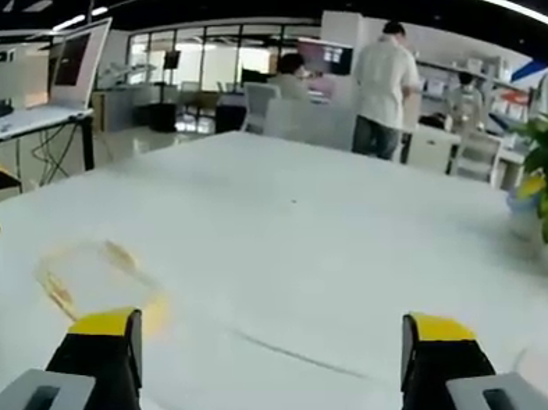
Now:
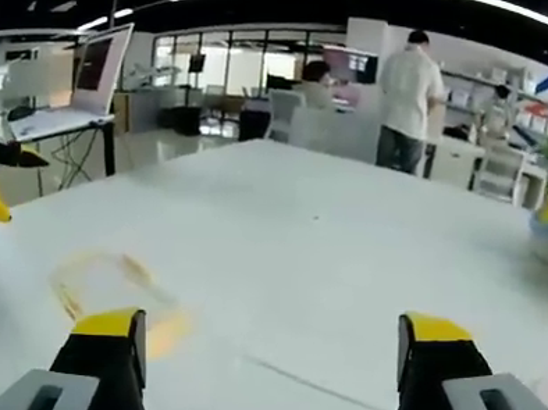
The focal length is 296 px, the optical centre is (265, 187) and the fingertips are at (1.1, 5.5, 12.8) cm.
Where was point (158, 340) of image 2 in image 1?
[149, 323]
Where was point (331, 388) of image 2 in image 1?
[323, 360]
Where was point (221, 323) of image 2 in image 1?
[208, 303]
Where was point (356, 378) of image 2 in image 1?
[347, 350]
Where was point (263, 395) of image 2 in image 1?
[255, 371]
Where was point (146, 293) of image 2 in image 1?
[133, 279]
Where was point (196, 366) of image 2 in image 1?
[187, 346]
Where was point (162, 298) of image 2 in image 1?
[147, 281]
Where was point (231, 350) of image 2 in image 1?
[218, 330]
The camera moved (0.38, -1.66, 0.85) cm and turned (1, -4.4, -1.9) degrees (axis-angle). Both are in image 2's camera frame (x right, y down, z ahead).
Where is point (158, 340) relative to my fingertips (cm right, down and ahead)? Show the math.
In image 1: (149, 323)
Lens distortion: too large to triangulate
Depth ≈ 25.6 cm
Right of the camera ≈ -10.9 cm
Down from the camera ≈ 15.6 cm
Offset = (right, down, depth) - fingertips = (-10.9, 15.6, 25.6) - (1.1, 5.5, 12.8) = (-12.0, 10.1, 12.8) cm
Between the fingers? no
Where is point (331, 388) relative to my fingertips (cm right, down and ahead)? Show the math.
In image 1: (323, 360)
Lens distortion: too large to triangulate
Depth ≈ 22.2 cm
Right of the camera ≈ 6.1 cm
Down from the camera ≈ 18.6 cm
Offset = (right, down, depth) - fingertips = (6.1, 18.6, 22.2) - (1.1, 5.5, 12.8) = (5.0, 13.1, 9.4) cm
Between the fingers? no
